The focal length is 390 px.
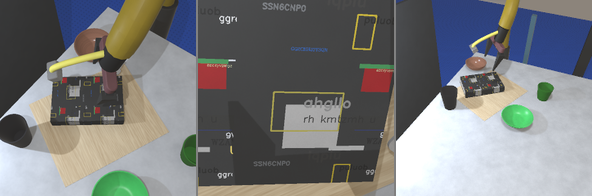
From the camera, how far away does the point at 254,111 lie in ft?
0.79

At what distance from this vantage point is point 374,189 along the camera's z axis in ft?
1.08

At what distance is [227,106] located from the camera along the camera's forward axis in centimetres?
23.5

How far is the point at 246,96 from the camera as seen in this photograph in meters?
0.23

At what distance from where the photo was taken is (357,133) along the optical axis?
260mm

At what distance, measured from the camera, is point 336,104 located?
9.77 inches

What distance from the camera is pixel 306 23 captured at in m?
0.22

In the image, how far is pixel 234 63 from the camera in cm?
22.5

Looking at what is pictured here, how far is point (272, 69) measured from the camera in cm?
23.1
